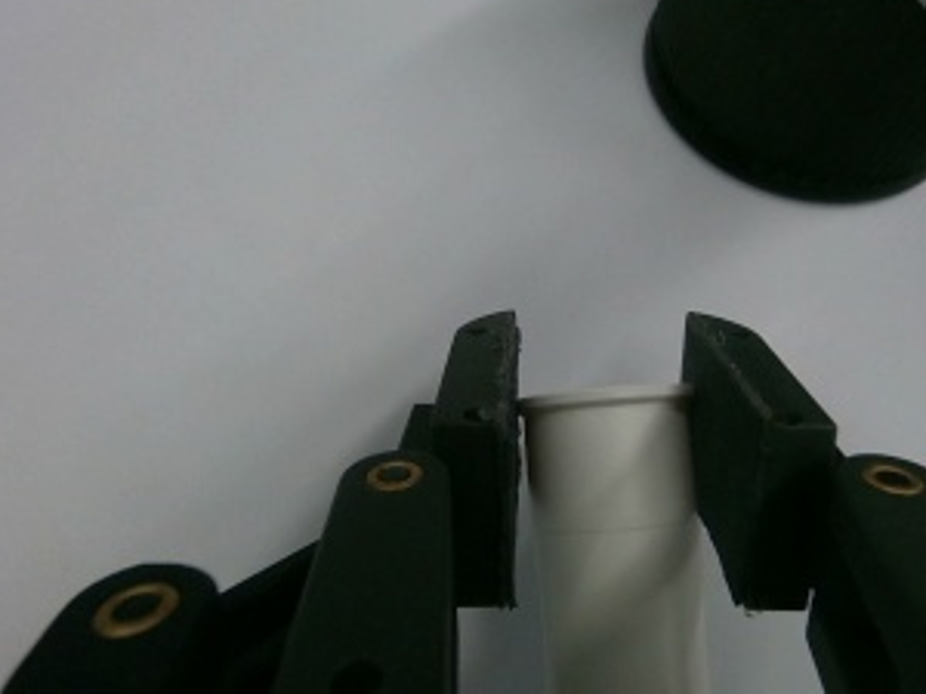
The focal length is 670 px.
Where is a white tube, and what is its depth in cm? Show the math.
Pixel: (612, 495)
Opposite edges: (541, 550), (697, 536)
Size in the image = sqrt((697 - 541)^2 + (550 - 536)^2) = 157 px
Physical size: about 2.1 cm
Distance from the camera = focal length * physical size / size in the image = 670 * 2.1 / 157 = 9.0 cm
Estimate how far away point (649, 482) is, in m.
0.089
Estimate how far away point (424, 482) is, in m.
0.069
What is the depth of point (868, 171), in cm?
15.2
